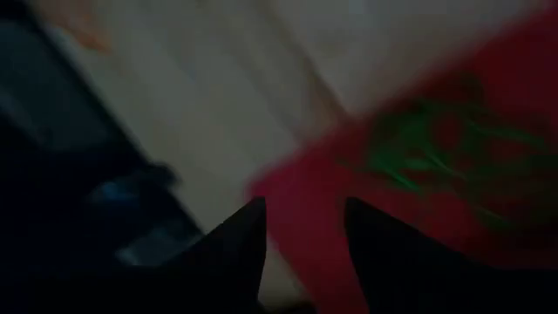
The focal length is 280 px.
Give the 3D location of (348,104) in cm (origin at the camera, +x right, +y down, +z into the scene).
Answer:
(4.6, -3.7, 19.4)

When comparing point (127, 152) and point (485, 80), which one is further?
point (127, 152)

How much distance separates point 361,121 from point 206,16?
139 mm

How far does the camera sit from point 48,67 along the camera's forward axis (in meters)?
0.299

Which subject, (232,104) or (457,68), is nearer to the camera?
(457,68)

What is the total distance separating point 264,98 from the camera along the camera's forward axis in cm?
21.6

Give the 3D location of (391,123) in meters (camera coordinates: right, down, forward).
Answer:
(0.073, -0.023, 0.185)

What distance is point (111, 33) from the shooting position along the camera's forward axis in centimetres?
25.3

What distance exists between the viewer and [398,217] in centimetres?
20.3

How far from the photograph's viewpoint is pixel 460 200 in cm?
18.3

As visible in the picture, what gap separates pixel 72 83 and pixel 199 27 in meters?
0.175

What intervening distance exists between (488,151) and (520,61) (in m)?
0.051

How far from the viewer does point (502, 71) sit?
15.4 cm

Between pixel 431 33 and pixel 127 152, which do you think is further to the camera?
pixel 127 152

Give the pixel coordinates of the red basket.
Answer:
(305, 209)

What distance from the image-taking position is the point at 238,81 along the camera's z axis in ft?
0.721

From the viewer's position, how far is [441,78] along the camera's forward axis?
0.166m

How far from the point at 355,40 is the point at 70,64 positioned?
285 mm
